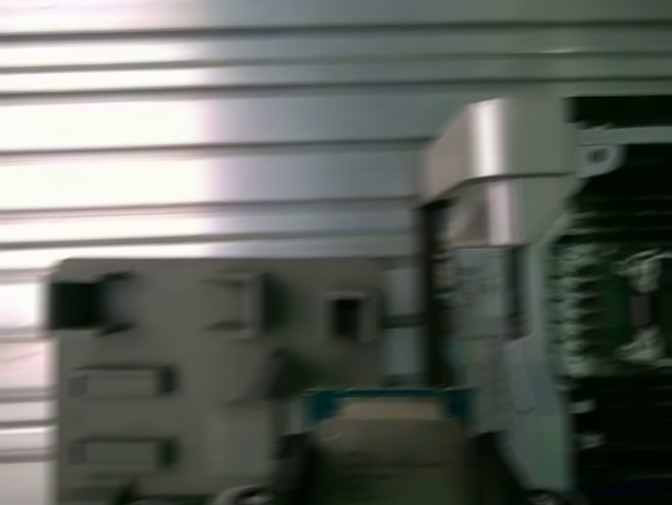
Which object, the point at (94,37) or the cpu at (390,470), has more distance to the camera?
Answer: The point at (94,37).
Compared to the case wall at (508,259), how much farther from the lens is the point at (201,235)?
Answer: Approximately 15.5 centimetres.
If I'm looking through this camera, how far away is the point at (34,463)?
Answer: Approximately 37.9 centimetres.
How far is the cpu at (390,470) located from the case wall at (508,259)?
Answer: Approximately 10.7 centimetres.
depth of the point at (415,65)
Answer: Approximately 37.5 centimetres.
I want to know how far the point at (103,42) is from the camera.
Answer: Approximately 37.8 centimetres.
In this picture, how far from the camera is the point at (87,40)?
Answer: Approximately 37.8 centimetres.
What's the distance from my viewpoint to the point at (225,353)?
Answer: Approximately 37.0 centimetres.
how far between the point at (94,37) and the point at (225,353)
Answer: Approximately 23.1 centimetres.
